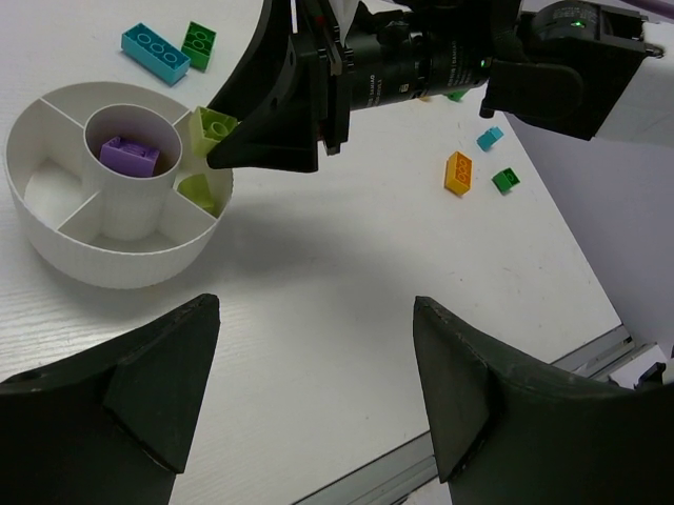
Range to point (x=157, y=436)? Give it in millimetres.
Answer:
around 98 millimetres
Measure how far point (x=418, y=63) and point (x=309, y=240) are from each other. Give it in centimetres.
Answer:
around 23.7 centimetres
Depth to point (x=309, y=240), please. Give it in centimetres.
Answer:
around 46.1 centimetres
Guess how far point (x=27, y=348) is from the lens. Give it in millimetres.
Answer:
around 299 millimetres
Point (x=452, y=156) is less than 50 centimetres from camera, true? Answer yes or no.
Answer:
no
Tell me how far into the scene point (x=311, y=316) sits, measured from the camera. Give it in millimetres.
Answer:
around 422 millimetres
